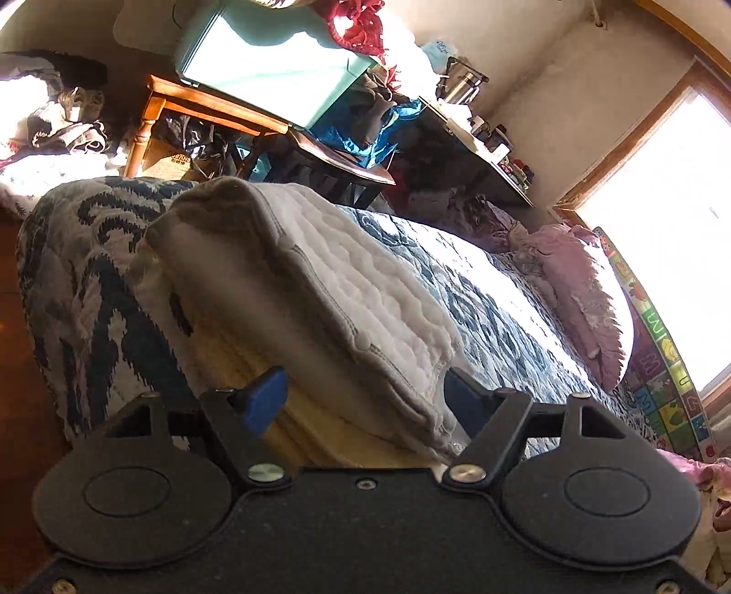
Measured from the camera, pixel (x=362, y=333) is 16.9 centimeters away.
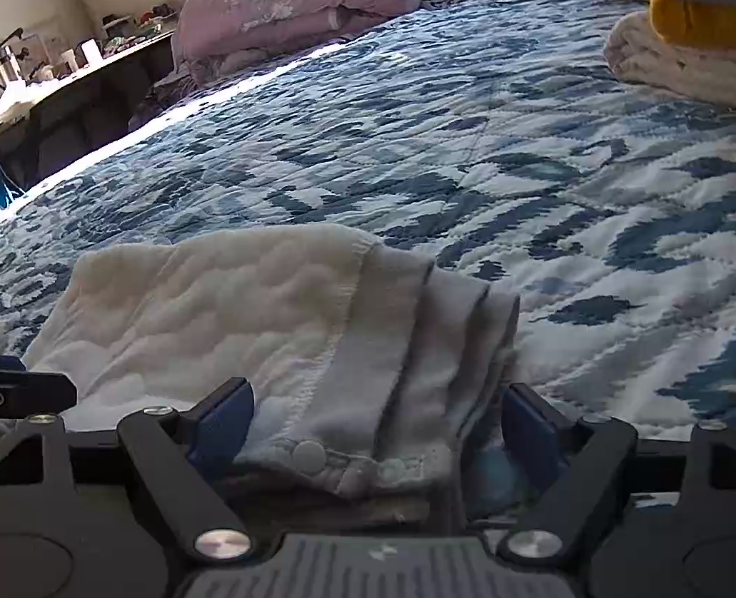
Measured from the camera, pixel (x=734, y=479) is 6.7 centimeters away.
